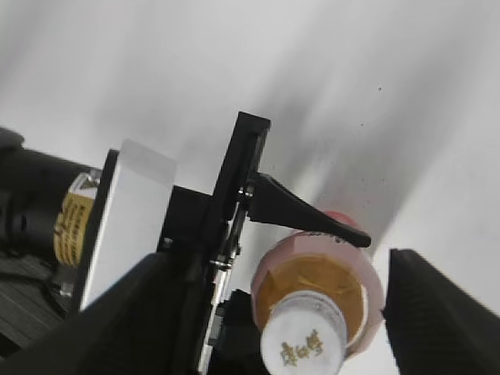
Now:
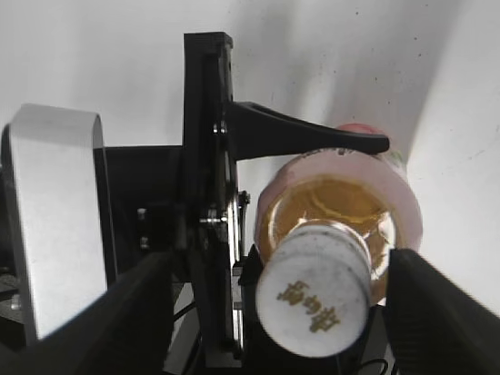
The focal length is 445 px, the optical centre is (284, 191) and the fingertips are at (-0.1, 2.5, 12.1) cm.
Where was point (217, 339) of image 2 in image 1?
[185, 368]
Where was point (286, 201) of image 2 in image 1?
[289, 266]
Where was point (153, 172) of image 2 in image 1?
[183, 211]
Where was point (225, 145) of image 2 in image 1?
[246, 206]
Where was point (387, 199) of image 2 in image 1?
[364, 285]
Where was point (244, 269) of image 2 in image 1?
[226, 311]
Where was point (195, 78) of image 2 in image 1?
[237, 147]
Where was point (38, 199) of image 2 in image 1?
[119, 215]
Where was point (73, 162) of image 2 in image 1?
[154, 196]
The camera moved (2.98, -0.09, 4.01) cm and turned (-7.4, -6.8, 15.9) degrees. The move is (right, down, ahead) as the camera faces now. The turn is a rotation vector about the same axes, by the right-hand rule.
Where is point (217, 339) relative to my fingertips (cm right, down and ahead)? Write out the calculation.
In image 1: (185, 368)
Lens distortion: small
Without the rotation = (185, 368) rotated by (7.4, 6.8, -15.9) degrees = (283, 315)
Parallax in x = 283 - 217 = 66 px
Pixels from centre = 283 - 284 = -1 px
Depth = (focal length * move right - pixels from centre * move ahead) / parallax = (445 * 2.98 - (-1) * 4.01) / 66 = (1326.1 - (-4.01)) / 66 = 1330.11 / 66 = 20.2 cm
Right of the camera = (x - centre x) * depth / focal length = (217 - 284) * 20.2 / 445 = -3.0 cm
Down from the camera = (y - centre y) * depth / focal length = (339 - 191) * 20.2 / 445 = 6.7 cm
Offset = (right, down, depth) - fingertips = (-3.0, 6.7, 20.2) - (-0.1, 2.5, 12.1) = (-2.9, 4.2, 8.1) cm
Between the fingers? no
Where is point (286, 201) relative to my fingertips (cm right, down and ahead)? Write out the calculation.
In image 1: (289, 266)
Lens distortion: small
Without the rotation = (289, 266) rotated by (7.4, 6.8, -15.9) degrees = (354, 197)
Parallax in x = 354 - 286 = 68 px
Pixels from centre = 354 - 284 = 70 px
Depth = (focal length * move right - pixels from centre * move ahead) / parallax = (445 * 2.98 - 70 * 4.01) / 68 = (1326.1 - 280.7) / 68 = 1045.4 / 68 = 15.4 cm
Right of the camera = (x - centre x) * depth / focal length = (286 - 284) * 15.4 / 445 = 0.1 cm
Down from the camera = (y - centre y) * depth / focal length = (201 - 191) * 15.4 / 445 = 0.3 cm
Offset = (right, down, depth) - fingertips = (0.1, 0.3, 15.4) - (-0.1, 2.5, 12.1) = (0.2, -2.2, 3.3) cm
Between the fingers? no
